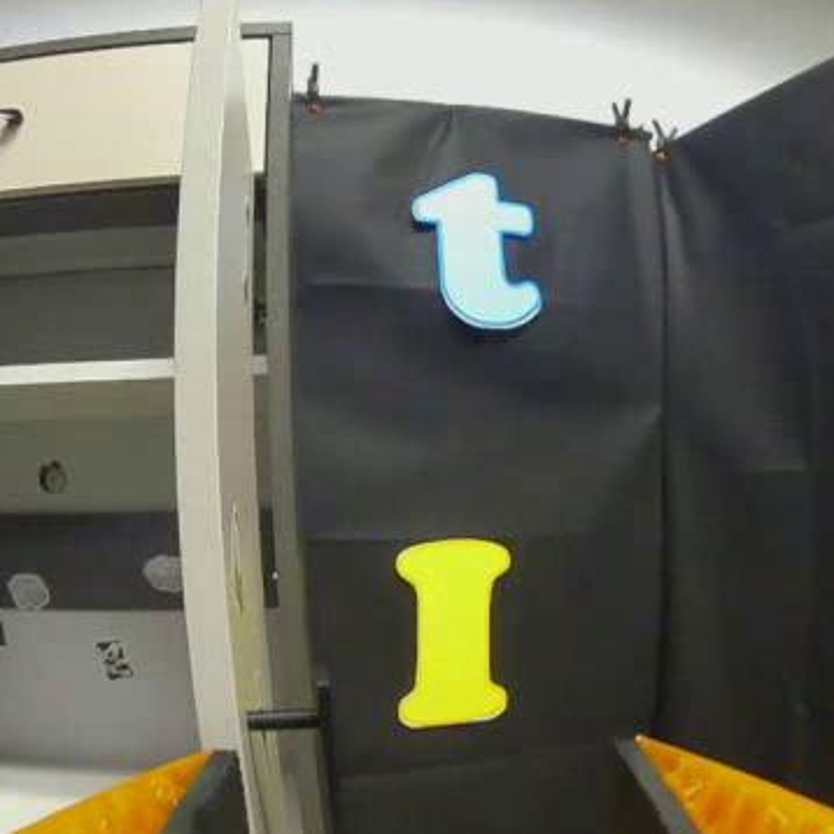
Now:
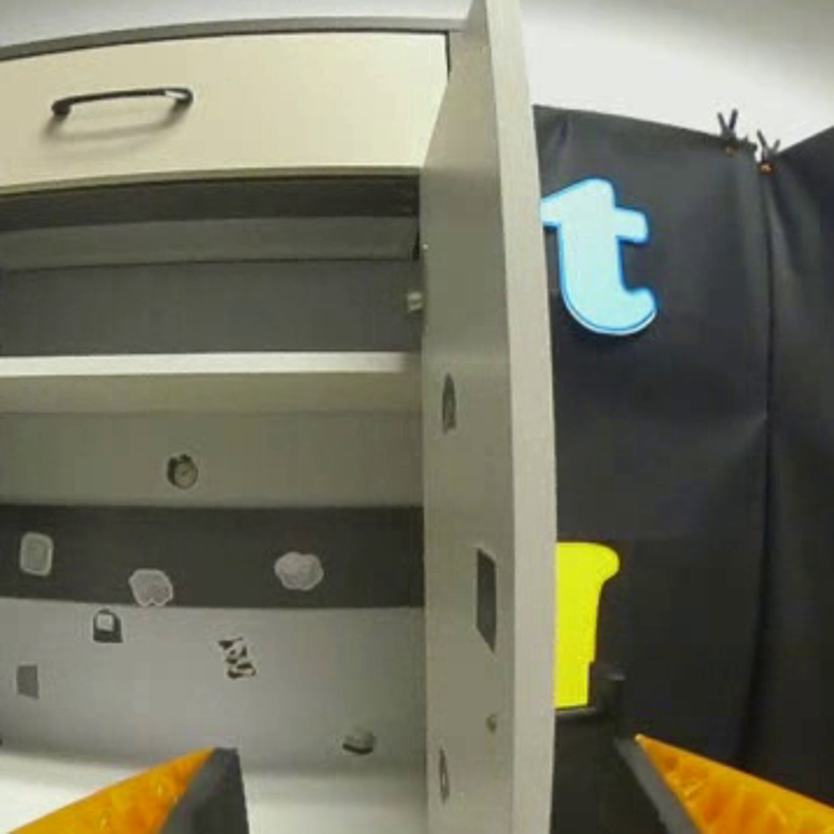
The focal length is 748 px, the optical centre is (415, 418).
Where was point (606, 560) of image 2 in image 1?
[495, 556]
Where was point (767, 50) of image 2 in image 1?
[674, 38]
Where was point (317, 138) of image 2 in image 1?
[134, 148]
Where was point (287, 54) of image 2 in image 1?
[113, 67]
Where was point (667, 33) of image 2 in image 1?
[573, 26]
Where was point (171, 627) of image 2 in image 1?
[50, 630]
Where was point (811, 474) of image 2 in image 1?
[706, 464]
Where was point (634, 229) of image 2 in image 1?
[519, 222]
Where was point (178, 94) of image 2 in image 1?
[9, 115]
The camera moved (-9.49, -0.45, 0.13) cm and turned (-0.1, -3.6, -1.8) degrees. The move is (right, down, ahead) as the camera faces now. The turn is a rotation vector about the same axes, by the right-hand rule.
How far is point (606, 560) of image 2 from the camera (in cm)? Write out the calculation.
Match in image 1: (495, 556)
Lens distortion: too large to triangulate
Depth ≈ 87.2 cm
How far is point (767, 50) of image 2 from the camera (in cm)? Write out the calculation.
Match in image 1: (674, 38)
Lens distortion: too large to triangulate
Depth ≈ 151.6 cm
